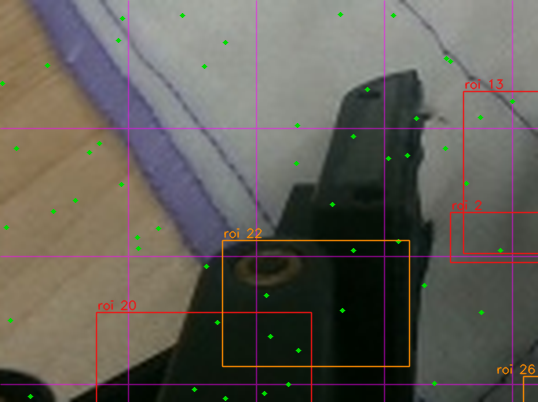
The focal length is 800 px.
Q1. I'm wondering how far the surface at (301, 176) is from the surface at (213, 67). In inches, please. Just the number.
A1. 1.0

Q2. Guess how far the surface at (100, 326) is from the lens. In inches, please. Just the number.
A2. 4.6

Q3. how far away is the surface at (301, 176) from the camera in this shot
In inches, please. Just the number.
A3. 4.6

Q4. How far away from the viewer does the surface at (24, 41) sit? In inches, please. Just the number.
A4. 5.5

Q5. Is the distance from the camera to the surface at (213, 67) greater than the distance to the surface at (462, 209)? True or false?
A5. true

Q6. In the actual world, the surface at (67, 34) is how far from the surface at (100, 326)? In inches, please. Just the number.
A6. 2.0

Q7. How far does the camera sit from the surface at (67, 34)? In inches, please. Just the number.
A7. 5.4

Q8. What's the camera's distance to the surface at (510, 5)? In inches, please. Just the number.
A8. 4.8

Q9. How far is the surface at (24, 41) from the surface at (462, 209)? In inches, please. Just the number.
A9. 3.1

